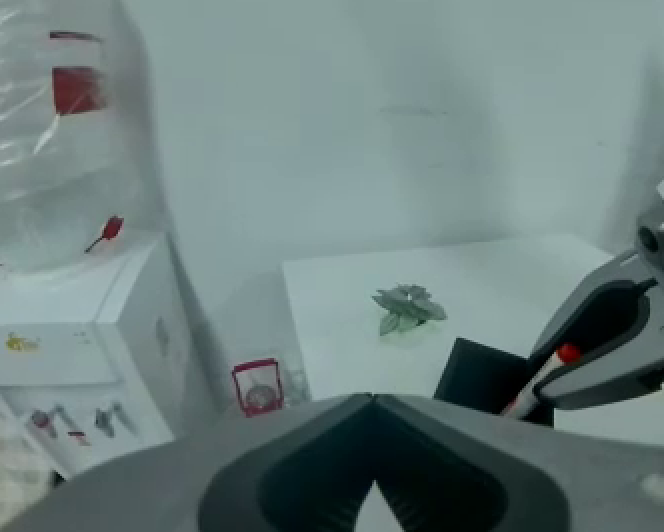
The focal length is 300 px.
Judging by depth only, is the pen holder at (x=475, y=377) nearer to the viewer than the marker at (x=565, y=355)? no
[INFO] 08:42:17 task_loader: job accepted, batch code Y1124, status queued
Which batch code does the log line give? Batch code Y1124
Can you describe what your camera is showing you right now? A white surface stands against a pale wall, with a small green leafy plant on it and a dark box-like object near its front edge. On the right, a grey gripper is by a white marker with a red end, and on the left a large clear bottle sits on top of a white water dispenser. Dark gripper jaws fill the bottom of the view.
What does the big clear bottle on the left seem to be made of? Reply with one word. Plastic
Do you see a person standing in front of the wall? No, there is nobody in front of the wall.
